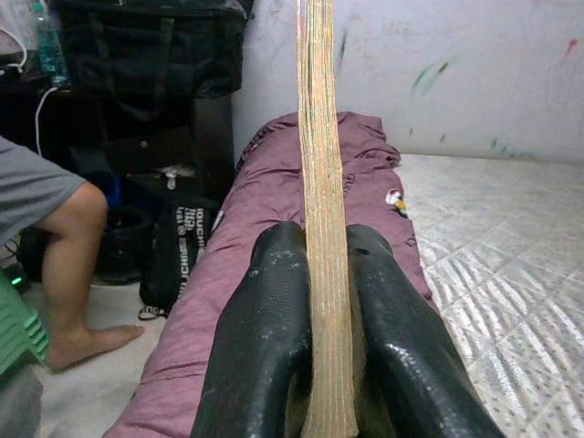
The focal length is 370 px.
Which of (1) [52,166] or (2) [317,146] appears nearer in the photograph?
(2) [317,146]

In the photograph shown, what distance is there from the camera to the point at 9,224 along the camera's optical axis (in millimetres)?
793

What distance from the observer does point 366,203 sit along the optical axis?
95.2 centimetres

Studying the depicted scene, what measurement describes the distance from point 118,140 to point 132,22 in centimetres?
33.9

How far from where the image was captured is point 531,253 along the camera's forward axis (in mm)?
817

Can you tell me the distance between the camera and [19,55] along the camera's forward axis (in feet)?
3.739

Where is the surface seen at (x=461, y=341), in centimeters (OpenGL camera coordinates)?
(26.5, -19.6, -58.9)

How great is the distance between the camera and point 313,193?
0.084 metres

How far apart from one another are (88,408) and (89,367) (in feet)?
0.423

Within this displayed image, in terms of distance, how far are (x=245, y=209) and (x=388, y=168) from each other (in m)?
0.497

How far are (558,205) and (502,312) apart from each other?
0.568 meters

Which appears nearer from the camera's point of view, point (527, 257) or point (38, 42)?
point (527, 257)

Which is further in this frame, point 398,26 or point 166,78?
point 398,26

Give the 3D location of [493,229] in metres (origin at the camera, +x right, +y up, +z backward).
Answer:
(0.485, -0.026, -0.903)

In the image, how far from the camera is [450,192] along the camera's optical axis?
1087 mm

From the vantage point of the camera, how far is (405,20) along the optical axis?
1.212m

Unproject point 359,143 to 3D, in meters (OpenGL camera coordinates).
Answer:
(0.210, 0.246, -1.217)

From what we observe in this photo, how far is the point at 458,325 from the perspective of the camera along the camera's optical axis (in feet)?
2.040

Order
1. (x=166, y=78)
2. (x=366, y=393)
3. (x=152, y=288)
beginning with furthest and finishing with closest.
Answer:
(x=152, y=288)
(x=166, y=78)
(x=366, y=393)

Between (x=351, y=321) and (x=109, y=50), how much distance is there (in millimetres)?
1110

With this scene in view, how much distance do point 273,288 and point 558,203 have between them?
48.47 inches

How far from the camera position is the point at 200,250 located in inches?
46.57

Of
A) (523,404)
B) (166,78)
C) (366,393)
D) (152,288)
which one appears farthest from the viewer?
(152,288)
